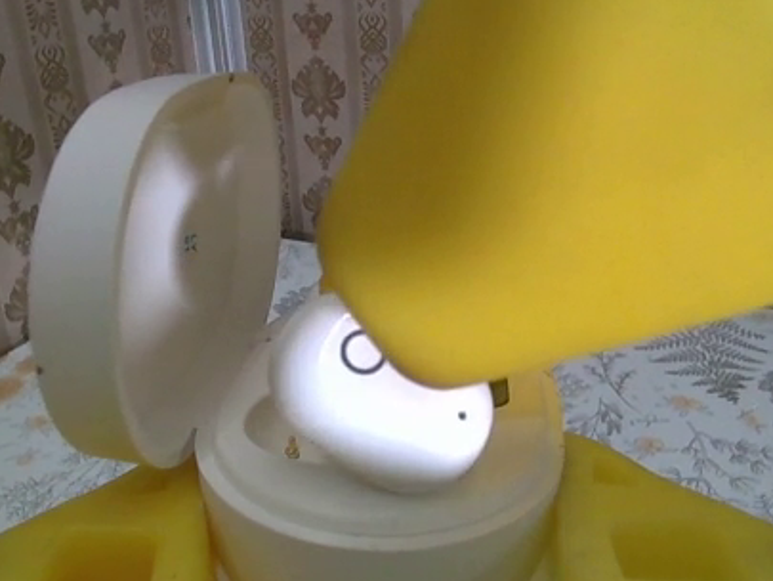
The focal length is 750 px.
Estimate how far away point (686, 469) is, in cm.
45.2
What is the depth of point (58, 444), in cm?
51.1
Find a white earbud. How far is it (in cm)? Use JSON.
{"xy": [386, 406], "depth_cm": 6.3}
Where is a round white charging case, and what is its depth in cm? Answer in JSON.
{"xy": [386, 559], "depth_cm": 6.1}
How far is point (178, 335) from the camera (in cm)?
8.1
